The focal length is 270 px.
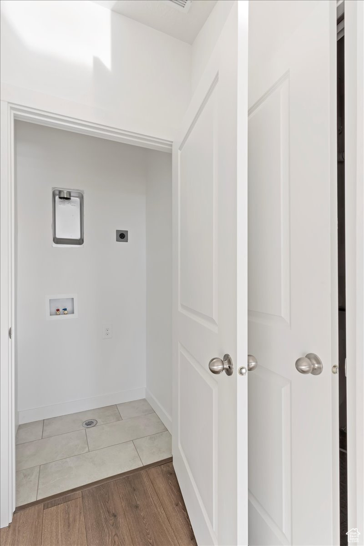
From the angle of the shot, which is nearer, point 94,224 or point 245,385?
point 245,385

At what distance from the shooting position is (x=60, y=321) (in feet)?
7.33

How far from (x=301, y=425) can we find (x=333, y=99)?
2.96 ft

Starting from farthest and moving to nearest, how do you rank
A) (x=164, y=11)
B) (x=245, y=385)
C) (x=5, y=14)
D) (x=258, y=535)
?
(x=164, y=11) > (x=5, y=14) > (x=258, y=535) > (x=245, y=385)

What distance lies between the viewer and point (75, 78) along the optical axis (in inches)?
54.2

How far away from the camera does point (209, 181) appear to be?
1.01 meters

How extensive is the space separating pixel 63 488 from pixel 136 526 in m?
0.47

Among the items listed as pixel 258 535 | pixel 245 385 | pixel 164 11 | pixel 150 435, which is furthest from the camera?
pixel 150 435

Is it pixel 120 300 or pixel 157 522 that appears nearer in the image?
pixel 157 522

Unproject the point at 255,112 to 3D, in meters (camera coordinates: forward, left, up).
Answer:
(1.03, -0.28, 0.61)

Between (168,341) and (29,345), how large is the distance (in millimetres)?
1085

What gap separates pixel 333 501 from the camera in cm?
70

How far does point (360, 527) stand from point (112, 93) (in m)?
1.94

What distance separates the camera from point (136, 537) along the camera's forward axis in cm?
122

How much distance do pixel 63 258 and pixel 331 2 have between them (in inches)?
83.7

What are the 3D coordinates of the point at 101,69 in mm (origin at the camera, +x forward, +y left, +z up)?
(1434, 422, 1067)

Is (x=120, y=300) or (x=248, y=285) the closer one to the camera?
(x=248, y=285)

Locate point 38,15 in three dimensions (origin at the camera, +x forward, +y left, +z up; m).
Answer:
(1.31, 0.69, 1.23)

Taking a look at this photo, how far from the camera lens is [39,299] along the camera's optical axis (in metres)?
2.16

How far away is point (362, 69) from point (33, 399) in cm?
266

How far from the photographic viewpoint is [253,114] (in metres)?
1.04

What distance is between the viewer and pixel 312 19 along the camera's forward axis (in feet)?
2.48

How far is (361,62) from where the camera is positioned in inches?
26.1
